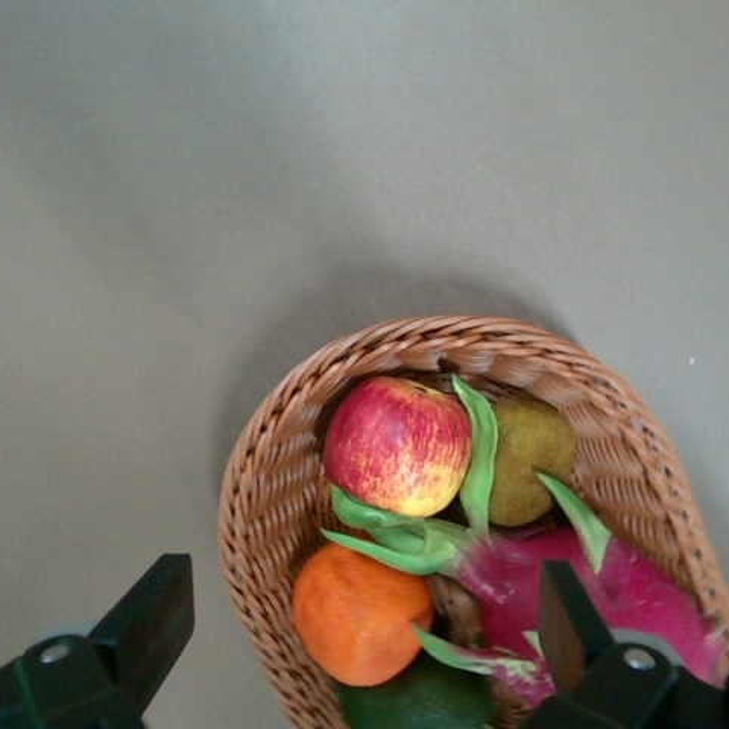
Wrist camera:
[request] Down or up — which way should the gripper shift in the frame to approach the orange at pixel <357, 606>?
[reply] Down
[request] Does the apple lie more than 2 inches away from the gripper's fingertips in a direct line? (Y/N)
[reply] Y
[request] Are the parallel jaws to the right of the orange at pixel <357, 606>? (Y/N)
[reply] Y
